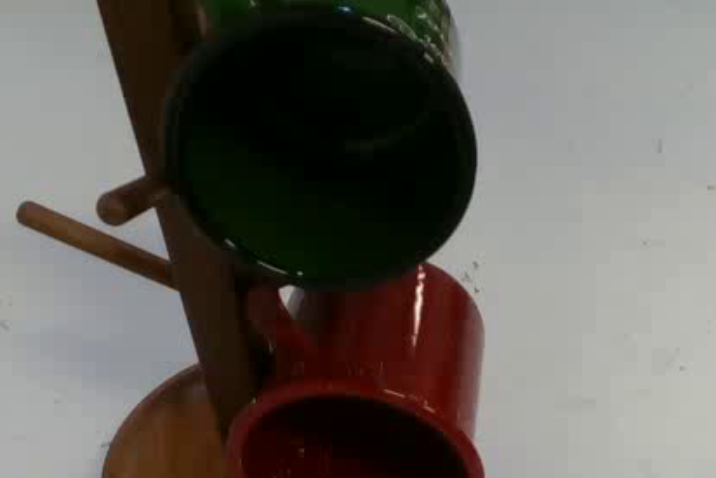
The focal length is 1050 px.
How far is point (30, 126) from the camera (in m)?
0.707
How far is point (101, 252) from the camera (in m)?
0.384
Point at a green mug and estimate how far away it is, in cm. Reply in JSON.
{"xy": [320, 143], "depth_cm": 37.7}
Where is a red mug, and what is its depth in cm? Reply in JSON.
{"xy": [364, 412], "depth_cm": 47.5}
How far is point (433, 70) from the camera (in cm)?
28.2
